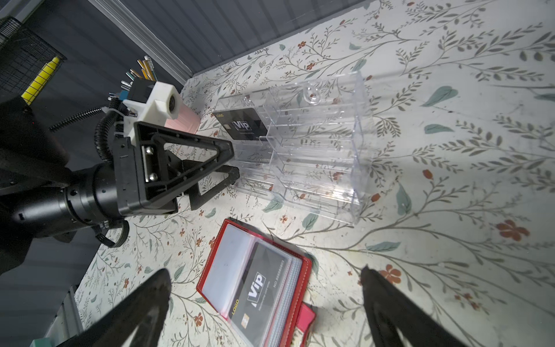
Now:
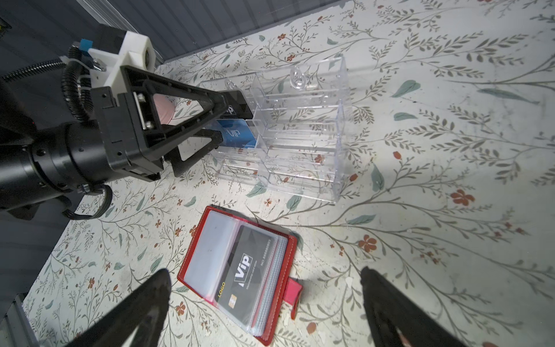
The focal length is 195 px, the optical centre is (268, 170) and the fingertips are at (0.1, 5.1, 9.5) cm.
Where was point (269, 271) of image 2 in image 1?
[281, 293]
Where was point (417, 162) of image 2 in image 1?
[453, 183]
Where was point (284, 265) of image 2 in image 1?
[298, 289]
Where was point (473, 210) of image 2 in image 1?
[528, 247]
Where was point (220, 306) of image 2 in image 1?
[233, 324]
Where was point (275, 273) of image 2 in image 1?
[288, 297]
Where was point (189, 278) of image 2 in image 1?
[207, 291]
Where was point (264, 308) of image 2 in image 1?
[275, 332]
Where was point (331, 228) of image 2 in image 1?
[349, 253]
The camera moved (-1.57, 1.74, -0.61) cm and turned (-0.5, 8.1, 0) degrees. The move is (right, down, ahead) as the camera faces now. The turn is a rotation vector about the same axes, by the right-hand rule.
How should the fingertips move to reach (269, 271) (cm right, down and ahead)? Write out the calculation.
Same point in image 1: (281, 293)
Lens distortion: small
With the camera's turn undone = (281, 293) rotated by (0.5, -8.1, 0) degrees = (253, 291)
Shift in y = 291 - 271 = 20 px
Pixels from centre = 291 - 170 = 121 px
Depth = (focal length * move down - pixels from centre * move ahead) / shift = (195 * 1.74 - 121 * (-0.61)) / 20 = (339.3 - (-73.81)) / 20 = 413.11 / 20 = 20.7 cm
Right of the camera ≈ 0.0 cm
Down from the camera ≈ 9.9 cm
From the fingertips = (right, down, depth) - fingertips = (0.0, 9.9, 20.7) - (0.1, 5.1, 9.5) = (-0.1, 4.8, 11.2) cm
Is that point where the fingertips would close? no
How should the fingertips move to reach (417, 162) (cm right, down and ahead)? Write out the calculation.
Same point in image 1: (453, 183)
Lens distortion: small, but non-square pixels can throw off triangulation
Depth by eye ≈ 20.3 cm
Right of the camera = (x - centre x) * depth / focal length = (417 - 268) * 20.3 / 195 = 15.5 cm
Down from the camera = (y - centre y) * depth / focal length = (162 - 170) * 20.3 / 195 = -0.8 cm
From the fingertips = (right, down, depth) - fingertips = (15.5, -0.8, 20.3) - (0.1, 5.1, 9.5) = (15.4, -5.9, 10.8) cm
Is that point where the fingertips would close? no
